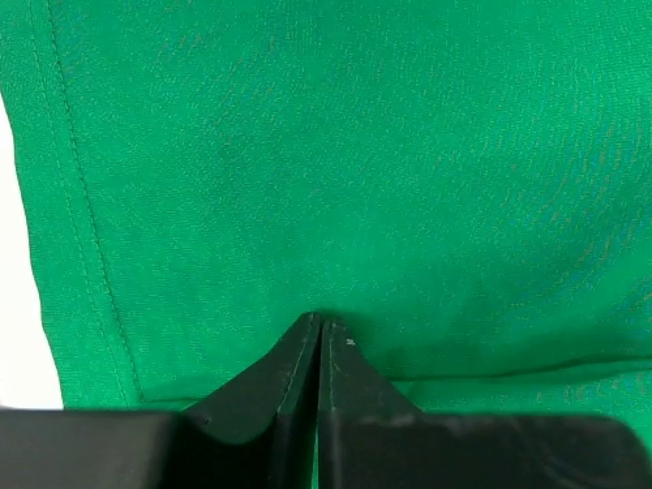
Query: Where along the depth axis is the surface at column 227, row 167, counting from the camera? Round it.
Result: 15 centimeters
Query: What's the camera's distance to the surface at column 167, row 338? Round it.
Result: 16 centimeters
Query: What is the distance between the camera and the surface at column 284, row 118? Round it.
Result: 14 centimeters
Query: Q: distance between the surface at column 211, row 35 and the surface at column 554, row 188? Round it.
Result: 10 centimeters
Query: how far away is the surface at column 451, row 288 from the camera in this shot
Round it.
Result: 14 centimeters
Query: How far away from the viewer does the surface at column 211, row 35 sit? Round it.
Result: 14 centimeters
